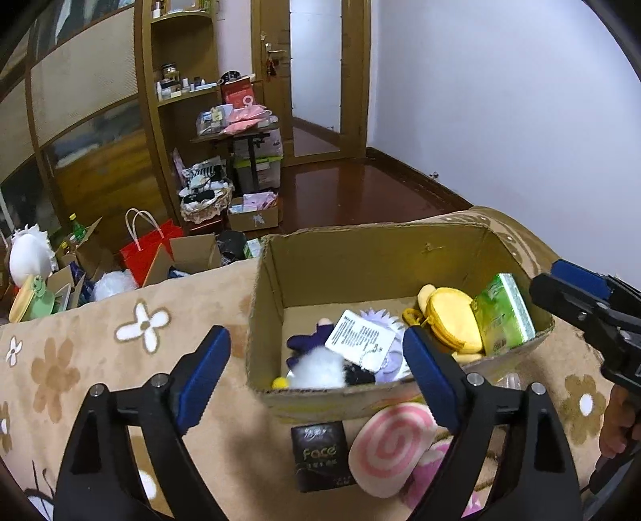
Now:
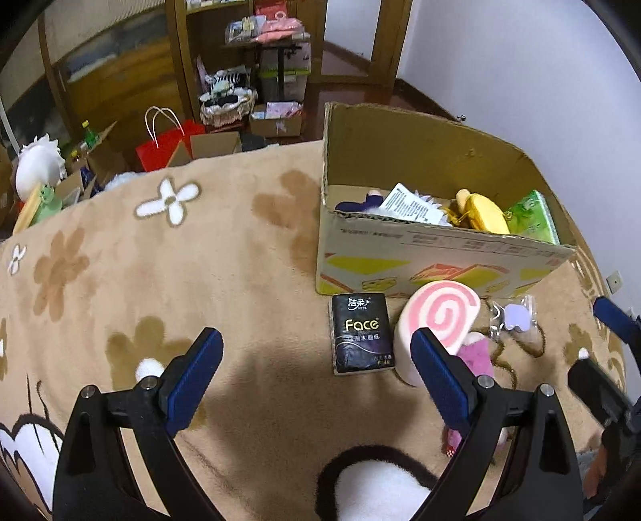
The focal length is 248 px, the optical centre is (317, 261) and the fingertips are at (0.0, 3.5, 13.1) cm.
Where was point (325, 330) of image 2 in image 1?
[288, 454]
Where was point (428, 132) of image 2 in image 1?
[375, 242]
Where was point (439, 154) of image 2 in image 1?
[391, 261]
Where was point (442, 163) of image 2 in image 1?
[397, 266]
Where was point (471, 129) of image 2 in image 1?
[424, 224]
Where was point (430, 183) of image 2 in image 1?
[389, 288]
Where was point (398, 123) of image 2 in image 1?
[341, 241]
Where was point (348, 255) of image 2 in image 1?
[296, 405]
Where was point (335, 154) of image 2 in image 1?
[282, 283]
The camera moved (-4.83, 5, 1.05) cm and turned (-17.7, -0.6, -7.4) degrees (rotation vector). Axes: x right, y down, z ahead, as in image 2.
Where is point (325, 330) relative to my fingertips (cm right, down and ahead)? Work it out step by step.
Match in image 1: (288, 454)
Lens distortion: too large to triangulate
Depth ~ 20.2 cm
Right of the camera ~ 0.7 cm
Down from the camera ~ 5.8 cm
From the fingertips = (right, down, depth) - fingertips = (0.7, 5.8, 20.2) - (0.0, 3.5, 13.1) = (0.7, 2.3, 7.1) cm
If I closed now, would that point be between the fingertips? no
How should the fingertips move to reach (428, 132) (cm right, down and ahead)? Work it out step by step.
Match in image 1: (375, 242)
Lens distortion: too large to triangulate
Depth ~ 20.9 cm
Right of the camera ~ 11.3 cm
Down from the camera ~ -13.2 cm
From the fingertips = (right, down, depth) - fingertips = (11.3, -13.2, 20.9) - (0.0, 3.5, 13.1) = (11.3, -16.7, 7.8) cm
If I closed now, would that point be between the fingertips? no
